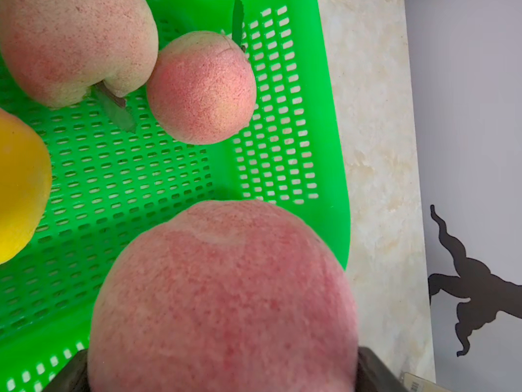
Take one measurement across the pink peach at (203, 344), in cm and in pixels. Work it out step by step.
Physical size ~ 6.5 cm
Edge pixels: (89, 344), (357, 344)
Size in pixels = 357 - 89 = 268 px
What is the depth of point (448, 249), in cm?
59.2
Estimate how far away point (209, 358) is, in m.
0.07
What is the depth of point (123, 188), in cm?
23.2
